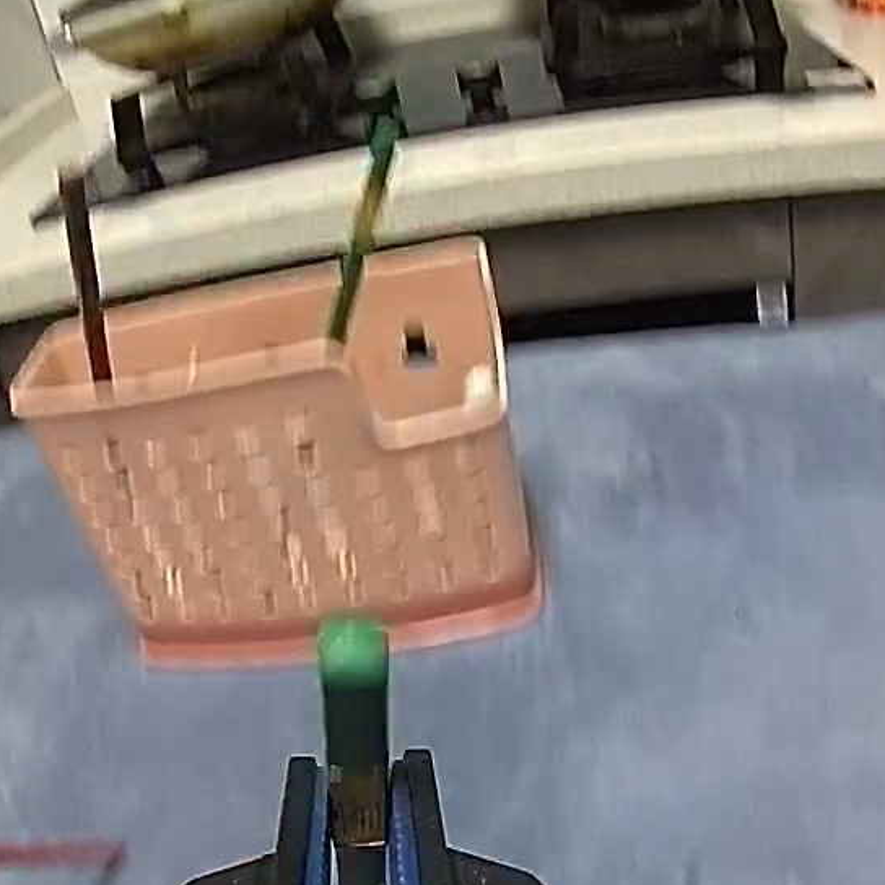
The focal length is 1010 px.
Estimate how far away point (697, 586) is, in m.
0.413
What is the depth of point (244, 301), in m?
0.400
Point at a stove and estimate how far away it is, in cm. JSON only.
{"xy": [586, 54], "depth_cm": 86.3}
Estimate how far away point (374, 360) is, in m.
0.410
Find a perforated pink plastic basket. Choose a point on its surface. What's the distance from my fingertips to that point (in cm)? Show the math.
Where the fingertips would meet: pixel (371, 821), depth ~ 12.9 cm
Perforated pink plastic basket: pixel (252, 480), depth ~ 37.9 cm
Ahead = object depth - fingertip depth = 37.9 - 12.9 = 25.0 cm
Right of the fingertips ~ -4.3 cm
Down from the fingertips ~ -6.0 cm
Total distance = sqrt(ahead**2 + right**2 + down**2) = sqrt(25.0**2 + (-4.3)**2 + (-6.0)**2) = 26.1 cm
